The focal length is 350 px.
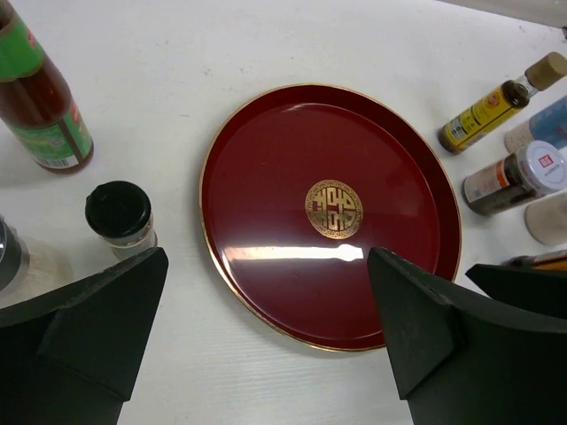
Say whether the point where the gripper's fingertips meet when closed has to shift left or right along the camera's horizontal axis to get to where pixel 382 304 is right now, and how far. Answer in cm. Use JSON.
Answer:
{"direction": "right", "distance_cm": 4.5}

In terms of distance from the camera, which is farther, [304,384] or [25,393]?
[304,384]

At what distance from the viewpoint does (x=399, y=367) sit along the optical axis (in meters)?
0.114

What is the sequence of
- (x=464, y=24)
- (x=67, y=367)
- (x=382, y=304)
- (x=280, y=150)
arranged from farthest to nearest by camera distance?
(x=464, y=24)
(x=280, y=150)
(x=382, y=304)
(x=67, y=367)

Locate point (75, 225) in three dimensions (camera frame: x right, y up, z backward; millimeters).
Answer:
(-186, -7, -317)

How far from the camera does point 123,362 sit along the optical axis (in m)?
0.110

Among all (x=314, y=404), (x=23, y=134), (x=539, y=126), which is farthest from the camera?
(x=539, y=126)

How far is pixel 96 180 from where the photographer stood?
1.098ft

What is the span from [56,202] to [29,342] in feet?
0.972

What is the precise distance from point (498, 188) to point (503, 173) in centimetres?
1.9

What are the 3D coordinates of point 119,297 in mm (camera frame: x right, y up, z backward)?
(-49, -25, -107)

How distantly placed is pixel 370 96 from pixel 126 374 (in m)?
0.450

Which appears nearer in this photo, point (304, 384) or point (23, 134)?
point (23, 134)

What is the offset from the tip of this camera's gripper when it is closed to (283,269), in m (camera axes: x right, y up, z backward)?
(0.012, -0.037, -0.204)

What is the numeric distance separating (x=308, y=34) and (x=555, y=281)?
0.406 meters

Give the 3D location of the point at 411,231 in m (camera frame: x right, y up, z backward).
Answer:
(0.160, -0.017, -0.409)

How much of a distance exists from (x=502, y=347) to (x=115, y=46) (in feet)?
1.475

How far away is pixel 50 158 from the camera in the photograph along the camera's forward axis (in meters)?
0.297

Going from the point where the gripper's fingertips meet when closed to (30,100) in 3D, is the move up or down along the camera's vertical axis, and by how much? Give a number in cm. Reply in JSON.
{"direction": "up", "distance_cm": 9.6}

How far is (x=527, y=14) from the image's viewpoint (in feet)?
2.070

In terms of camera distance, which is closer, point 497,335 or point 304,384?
point 497,335

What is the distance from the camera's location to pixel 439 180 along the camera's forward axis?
0.427m

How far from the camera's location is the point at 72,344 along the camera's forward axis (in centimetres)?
8.4

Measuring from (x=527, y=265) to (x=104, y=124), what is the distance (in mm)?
517

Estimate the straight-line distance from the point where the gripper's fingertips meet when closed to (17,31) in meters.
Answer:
0.199

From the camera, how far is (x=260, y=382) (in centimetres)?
31.8

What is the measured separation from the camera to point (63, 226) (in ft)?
1.031
